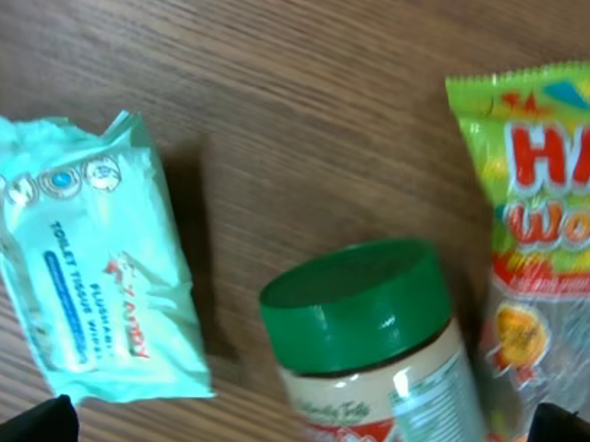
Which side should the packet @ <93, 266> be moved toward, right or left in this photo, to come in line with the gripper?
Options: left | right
right
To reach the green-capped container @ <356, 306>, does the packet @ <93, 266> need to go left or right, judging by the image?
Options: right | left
right
